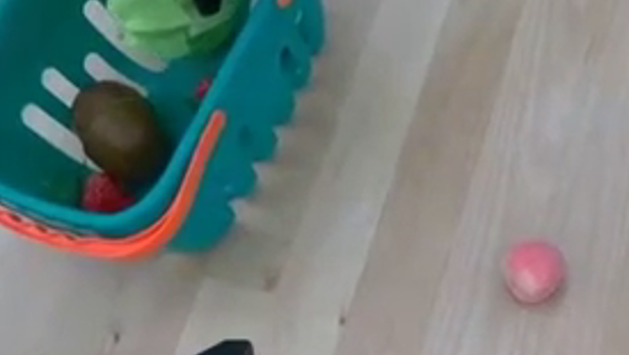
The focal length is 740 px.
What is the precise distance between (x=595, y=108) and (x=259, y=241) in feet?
0.70

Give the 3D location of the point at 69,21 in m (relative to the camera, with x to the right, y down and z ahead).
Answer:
(-0.146, -0.093, 0.487)

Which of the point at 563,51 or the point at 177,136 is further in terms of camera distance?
the point at 177,136

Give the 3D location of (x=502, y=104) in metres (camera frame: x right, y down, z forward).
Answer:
(0.113, -0.044, 0.441)

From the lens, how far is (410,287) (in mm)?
408

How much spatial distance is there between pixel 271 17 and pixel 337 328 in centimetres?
17.0

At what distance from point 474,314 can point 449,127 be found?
0.12 meters

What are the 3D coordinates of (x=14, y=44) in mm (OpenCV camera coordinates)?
(-168, -74, 460)

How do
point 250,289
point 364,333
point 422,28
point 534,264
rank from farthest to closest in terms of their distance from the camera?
point 422,28 > point 250,289 > point 364,333 > point 534,264

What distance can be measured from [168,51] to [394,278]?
0.646 feet

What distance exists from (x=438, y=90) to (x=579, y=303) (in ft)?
0.52

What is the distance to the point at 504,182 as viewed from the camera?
0.42 metres

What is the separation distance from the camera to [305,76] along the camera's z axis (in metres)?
0.47

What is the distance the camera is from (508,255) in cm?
38.4

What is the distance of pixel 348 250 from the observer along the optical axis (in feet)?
1.41

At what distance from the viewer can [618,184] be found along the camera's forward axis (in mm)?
396

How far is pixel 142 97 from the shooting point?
48.1cm

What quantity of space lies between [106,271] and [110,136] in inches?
3.28

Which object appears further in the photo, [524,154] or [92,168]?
[92,168]

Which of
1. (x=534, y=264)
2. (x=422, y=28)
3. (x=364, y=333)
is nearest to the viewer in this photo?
(x=534, y=264)

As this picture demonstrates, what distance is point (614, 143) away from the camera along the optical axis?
0.41 m

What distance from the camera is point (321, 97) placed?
48.3cm

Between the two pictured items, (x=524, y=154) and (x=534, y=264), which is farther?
(x=524, y=154)
